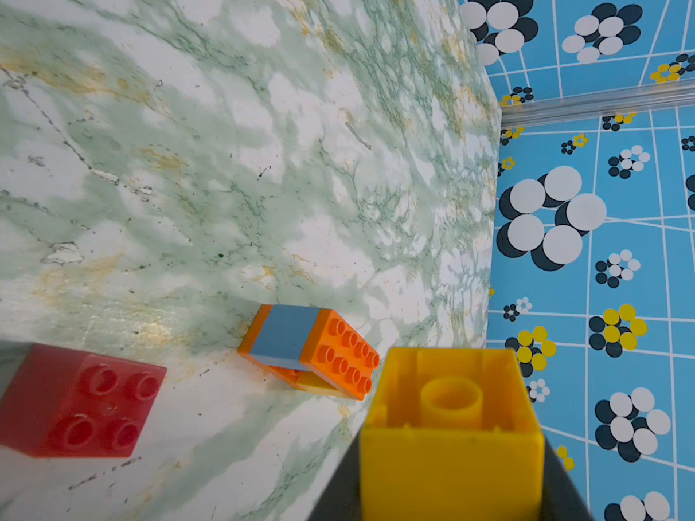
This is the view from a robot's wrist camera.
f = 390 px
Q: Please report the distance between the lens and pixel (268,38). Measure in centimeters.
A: About 27.9 cm.
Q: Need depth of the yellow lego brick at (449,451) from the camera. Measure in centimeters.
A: About 6.8 cm.
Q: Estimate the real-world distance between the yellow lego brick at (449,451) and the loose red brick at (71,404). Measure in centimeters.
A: About 15.3 cm.
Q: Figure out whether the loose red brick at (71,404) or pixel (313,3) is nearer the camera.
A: The loose red brick at (71,404).
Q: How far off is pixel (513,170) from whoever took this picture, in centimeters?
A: About 83.8 cm.
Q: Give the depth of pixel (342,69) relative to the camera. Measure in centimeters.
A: About 34.5 cm.
